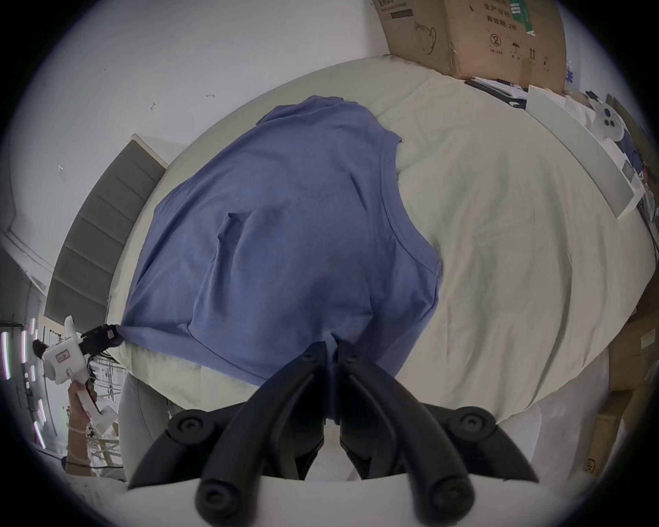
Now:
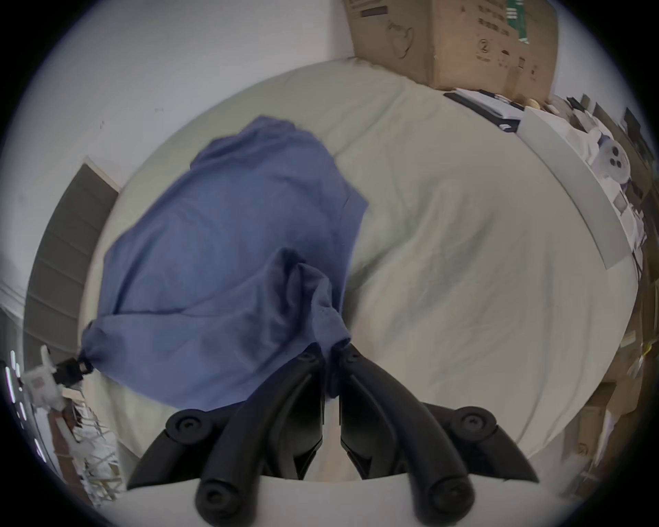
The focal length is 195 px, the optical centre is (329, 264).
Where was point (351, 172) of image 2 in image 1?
[389, 124]
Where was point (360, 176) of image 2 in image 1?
[395, 126]
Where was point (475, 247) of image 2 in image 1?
[481, 165]
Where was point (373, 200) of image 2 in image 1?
[404, 139]
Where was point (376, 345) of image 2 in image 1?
[410, 214]
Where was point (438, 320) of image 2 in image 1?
[456, 202]
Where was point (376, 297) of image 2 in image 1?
[408, 186]
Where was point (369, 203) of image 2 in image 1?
[402, 139]
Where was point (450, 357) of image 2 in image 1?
[470, 227]
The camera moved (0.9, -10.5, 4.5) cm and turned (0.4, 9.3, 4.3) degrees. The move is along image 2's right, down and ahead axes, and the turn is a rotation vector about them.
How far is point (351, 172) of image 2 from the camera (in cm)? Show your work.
Same point in image 1: (389, 124)
Lens distortion: too large to triangulate
Estimated depth: about 19.2 cm
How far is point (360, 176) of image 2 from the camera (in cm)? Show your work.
Same point in image 1: (395, 126)
Lens distortion: too large to triangulate
Estimated depth: about 18.7 cm
